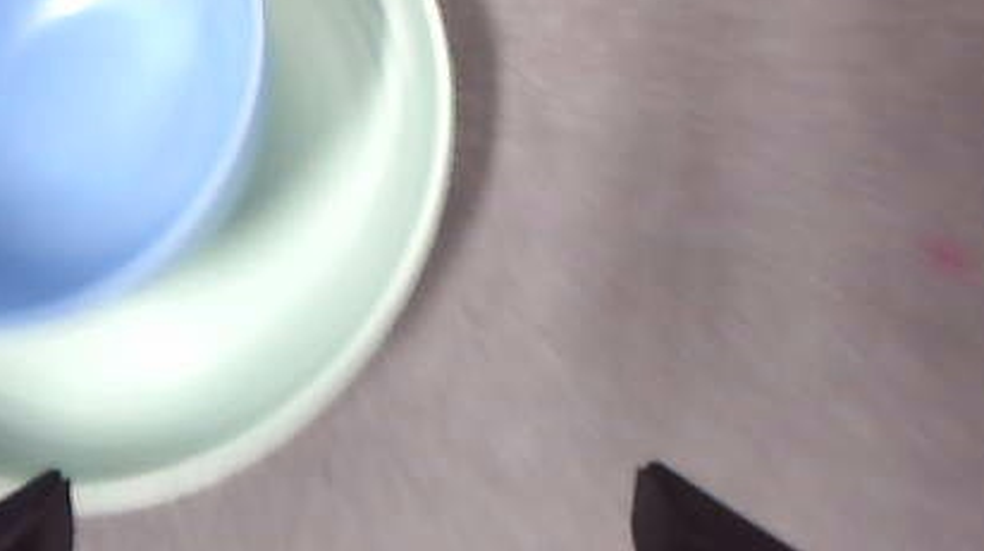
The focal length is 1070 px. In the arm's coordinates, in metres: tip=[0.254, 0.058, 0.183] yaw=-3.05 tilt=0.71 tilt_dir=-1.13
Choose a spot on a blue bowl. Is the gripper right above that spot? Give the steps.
Blue bowl: pixel (10, 60)
Going straight down, the gripper lands at: (529, 539)
Error right in the image ≈ -0.151 m
Error up in the image ≈ 0.141 m
Image right, in the arm's axes = (cos(yaw), sin(yaw)) = (cos(-3.05), sin(-3.05)) = (-0.996, -0.091)
Image up, in the arm's axes = (-sin(yaw), cos(yaw)) = (0.091, -0.996)
Move = error right · image right + error up · image up = -0.151 · (-0.996, -0.091) + 0.141 · (0.091, -0.996) = (0.163, -0.127) m
Target = tip + move = (0.254, 0.058) + (0.163, -0.127) = (0.417, -0.069) m
Length of the move = √(0.163² + (-0.127)²) = 0.207 m
Lined up (within 0.02 m)? 0.207 ≥ 0.02, so no
